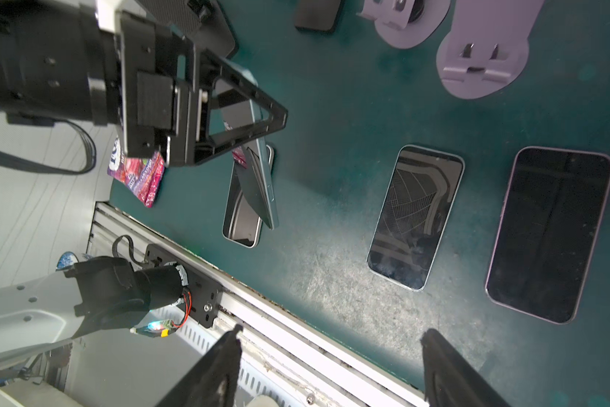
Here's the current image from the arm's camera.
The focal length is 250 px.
Vertical direction in the photo, the phone stand at 480,63 to the flat phone: down.
To reach the horizontal middle of the picture, the flat phone must slide left.
